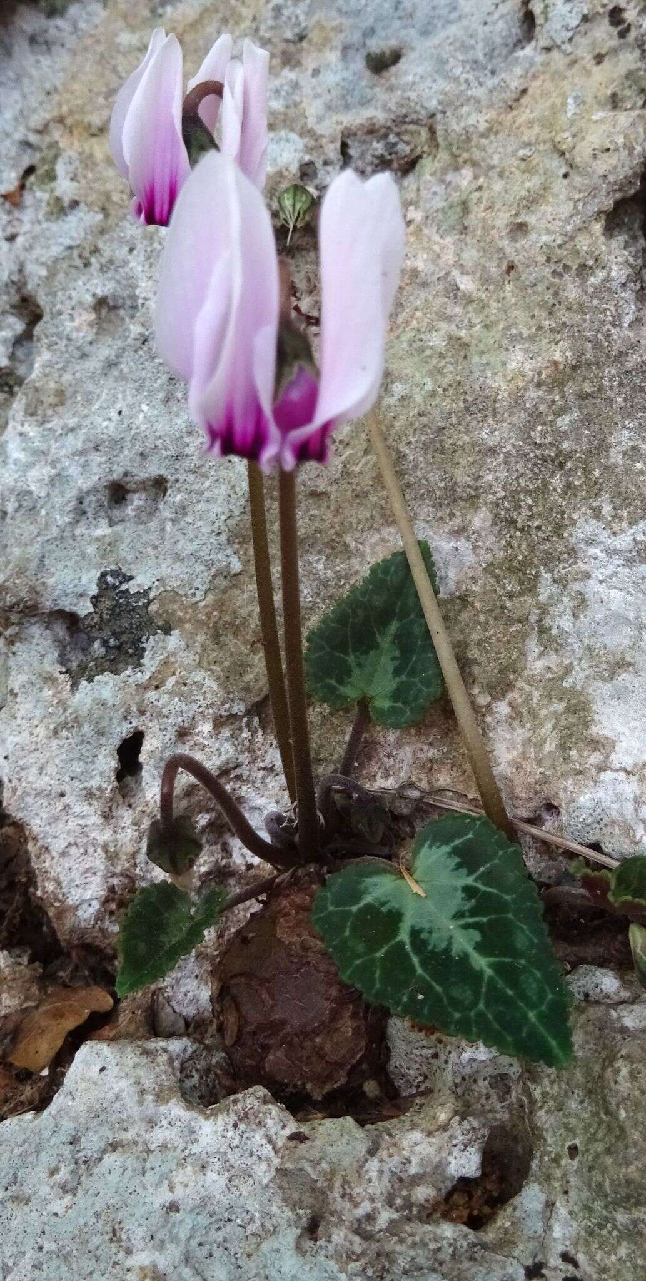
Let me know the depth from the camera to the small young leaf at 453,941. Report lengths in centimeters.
12.6 centimeters
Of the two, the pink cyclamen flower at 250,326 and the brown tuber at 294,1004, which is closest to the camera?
the pink cyclamen flower
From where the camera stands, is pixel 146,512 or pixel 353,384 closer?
pixel 353,384
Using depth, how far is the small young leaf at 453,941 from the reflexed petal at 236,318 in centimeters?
6.9 centimeters
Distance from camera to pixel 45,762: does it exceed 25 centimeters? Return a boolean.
false
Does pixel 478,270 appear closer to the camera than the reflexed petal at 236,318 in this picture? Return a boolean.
false
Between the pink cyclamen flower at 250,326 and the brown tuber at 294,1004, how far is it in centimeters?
8.1 centimeters
